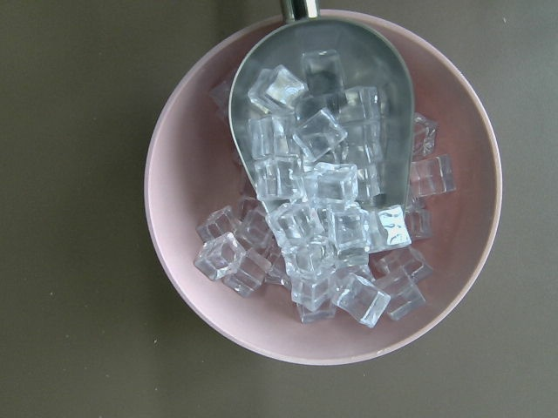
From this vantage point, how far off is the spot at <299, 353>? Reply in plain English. About 239 mm from the camera.
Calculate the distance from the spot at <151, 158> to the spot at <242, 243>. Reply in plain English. Somewhere around 85 mm.
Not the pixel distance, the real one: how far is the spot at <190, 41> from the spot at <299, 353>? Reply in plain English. Close to 245 mm.
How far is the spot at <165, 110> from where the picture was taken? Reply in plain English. It's roughly 224 mm from the lens.
